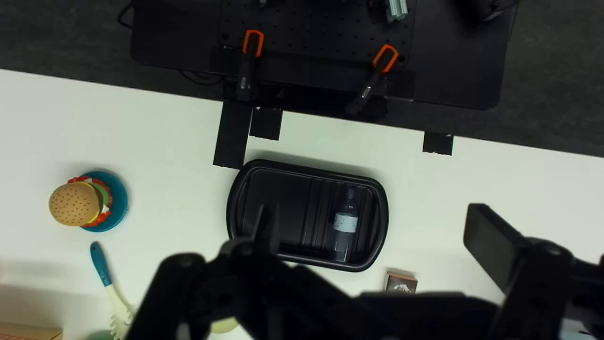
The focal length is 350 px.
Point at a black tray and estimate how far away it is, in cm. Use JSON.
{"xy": [300, 188], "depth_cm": 57.7}
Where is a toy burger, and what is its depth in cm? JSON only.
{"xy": [85, 207], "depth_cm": 52.3}
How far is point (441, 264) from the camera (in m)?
0.589
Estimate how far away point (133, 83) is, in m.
1.378
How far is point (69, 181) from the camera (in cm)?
56.5
